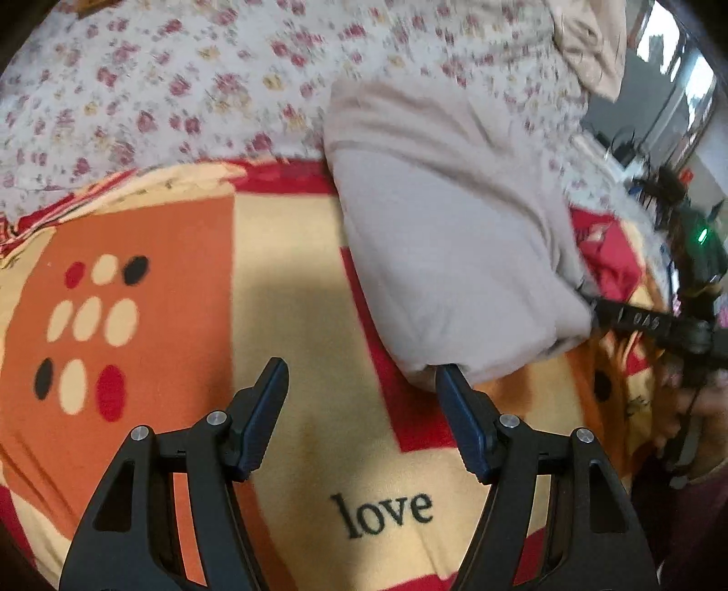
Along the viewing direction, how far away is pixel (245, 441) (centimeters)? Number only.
6.7
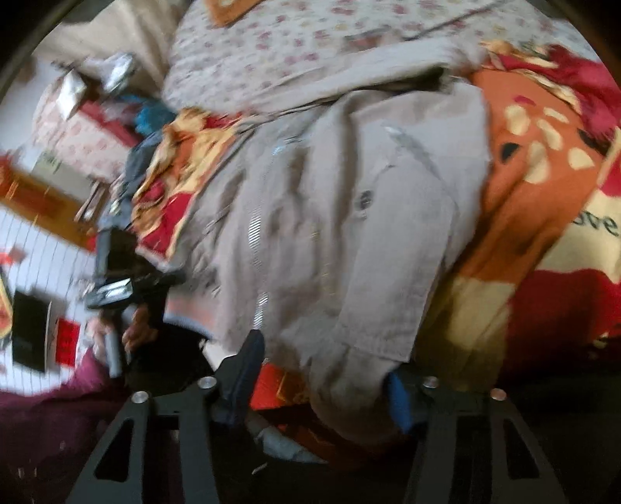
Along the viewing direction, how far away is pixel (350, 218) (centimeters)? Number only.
17.2
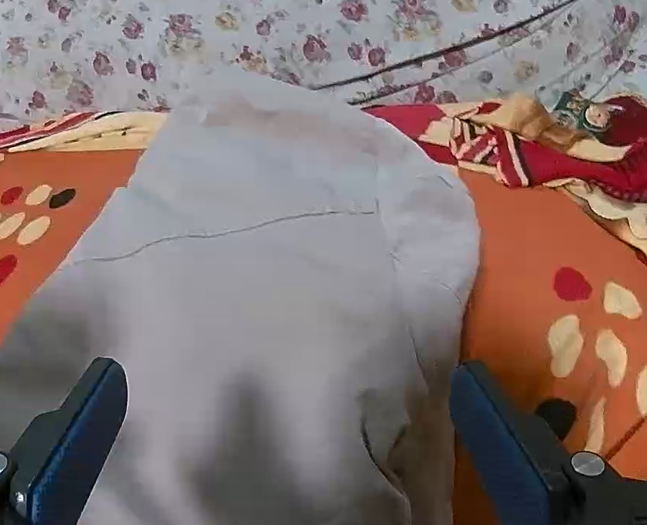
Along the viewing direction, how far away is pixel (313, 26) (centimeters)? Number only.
46.2
